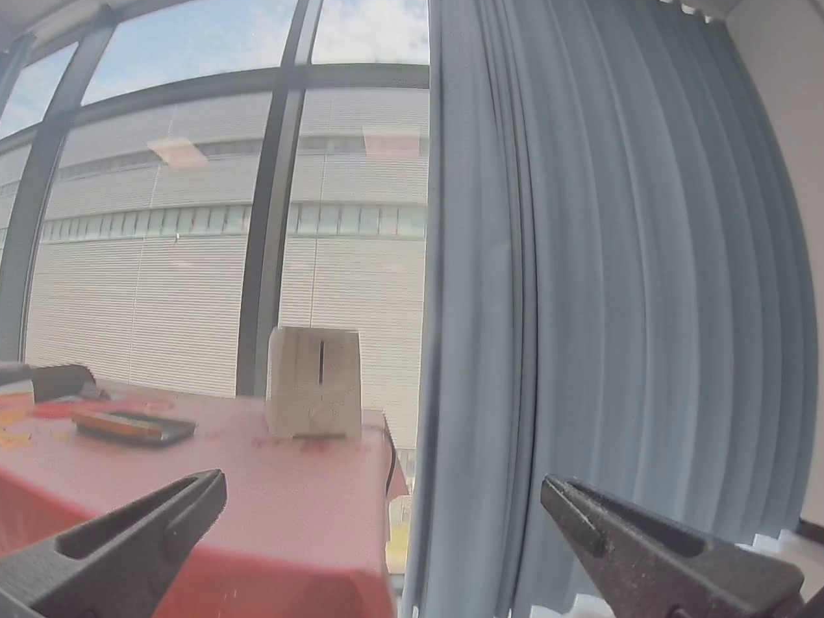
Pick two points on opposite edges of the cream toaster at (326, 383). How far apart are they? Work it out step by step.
Physical span: about 13.5 cm
Edges: (268, 383), (361, 384)
Apparent span = sqrt((361 - 268)^2 + (384 - 383)^2) = 93 px
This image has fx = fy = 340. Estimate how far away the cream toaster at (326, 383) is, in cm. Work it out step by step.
Depth = focal length * physical span / apparent span = 340 * 13.5 / 93 = 49.4 cm
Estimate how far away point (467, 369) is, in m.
0.86
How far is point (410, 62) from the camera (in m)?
1.21
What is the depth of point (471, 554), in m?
0.78
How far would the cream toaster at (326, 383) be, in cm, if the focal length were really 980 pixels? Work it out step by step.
Depth = focal length * physical span / apparent span = 980 * 13.5 / 93 = 142.3 cm
